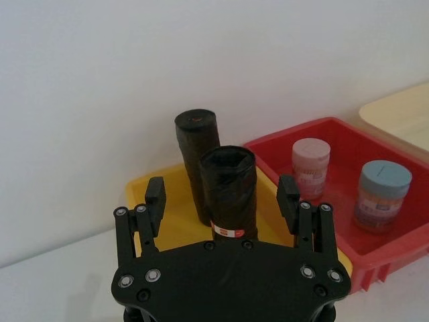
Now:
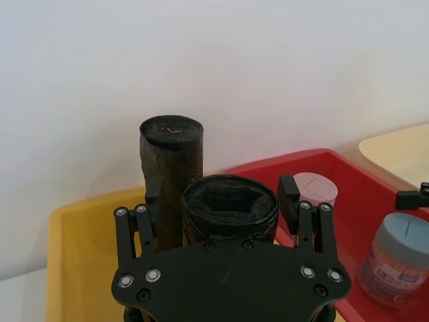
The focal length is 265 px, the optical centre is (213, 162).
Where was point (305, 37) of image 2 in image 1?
[293, 30]
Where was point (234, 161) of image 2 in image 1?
[250, 136]
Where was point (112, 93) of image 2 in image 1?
[153, 99]
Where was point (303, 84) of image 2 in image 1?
[298, 67]
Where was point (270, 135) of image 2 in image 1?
[277, 112]
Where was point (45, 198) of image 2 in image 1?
[119, 176]
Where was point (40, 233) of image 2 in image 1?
[119, 201]
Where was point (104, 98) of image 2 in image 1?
[149, 103]
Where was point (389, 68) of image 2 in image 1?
[382, 37]
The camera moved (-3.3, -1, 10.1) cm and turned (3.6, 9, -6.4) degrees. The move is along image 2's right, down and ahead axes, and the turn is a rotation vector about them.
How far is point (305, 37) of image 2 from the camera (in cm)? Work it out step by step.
Match in image 1: (293, 30)
Lens distortion: small
With the camera's turn undone = (293, 30) rotated by (-3.6, -9, 6.4) degrees = (260, 61)
Parallax in x = 260 − 305 = -45 px
Pixels from centre = 260 − 213 = 47 px
Depth = (focal length × move right − pixels from centre × move ahead) / parallax = (265 × (-3.3) − 47 × 10.1) / (-45) = (-874.5 − 474.7) / (-45) = -1349.2 / (-45) = 30.0 cm
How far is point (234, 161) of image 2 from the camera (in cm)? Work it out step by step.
Match in image 1: (250, 136)
Lens distortion: small
With the camera's turn undone = (250, 136) rotated by (-3.6, -9, 6.4) degrees = (210, 155)
Parallax in x = 210 − 234 = -24 px
Pixels from centre = 210 − 213 = -3 px
Depth = (focal length × move right − pixels from centre × move ahead) / parallax = (265 × (-3.3) − (-3) × 10.1) / (-24) = (-874.5 − (-30.3)) / (-24) = -844.2 / (-24) = 35.2 cm
